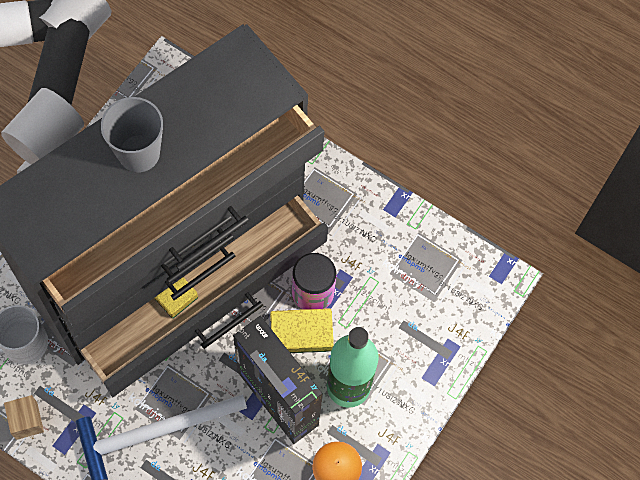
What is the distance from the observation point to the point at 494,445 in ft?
10.298

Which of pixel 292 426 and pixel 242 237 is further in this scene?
pixel 242 237

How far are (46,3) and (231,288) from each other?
22.29 inches

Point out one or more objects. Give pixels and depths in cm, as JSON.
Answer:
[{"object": "box", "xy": [277, 379], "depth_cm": 198.0}, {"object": "hammer", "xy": [146, 432], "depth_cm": 214.8}]

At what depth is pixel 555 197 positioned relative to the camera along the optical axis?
3376mm

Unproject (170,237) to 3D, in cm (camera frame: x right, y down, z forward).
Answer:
(-21.5, -0.4, 185.1)

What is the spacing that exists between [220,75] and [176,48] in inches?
20.80

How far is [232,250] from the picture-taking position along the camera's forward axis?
228.1cm

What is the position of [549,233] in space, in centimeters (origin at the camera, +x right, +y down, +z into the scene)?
(59.6, -1.7, 334.0)

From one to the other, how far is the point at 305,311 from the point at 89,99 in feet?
4.723

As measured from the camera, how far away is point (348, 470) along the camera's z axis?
2.090 m

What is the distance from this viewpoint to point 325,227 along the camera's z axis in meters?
2.226

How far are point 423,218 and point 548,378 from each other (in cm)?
103.0

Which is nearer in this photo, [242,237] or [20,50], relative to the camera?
[242,237]

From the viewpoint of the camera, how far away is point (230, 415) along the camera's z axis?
2188mm

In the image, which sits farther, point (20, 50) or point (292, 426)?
point (20, 50)

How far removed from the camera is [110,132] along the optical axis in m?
1.830

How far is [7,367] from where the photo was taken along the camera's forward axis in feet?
7.240
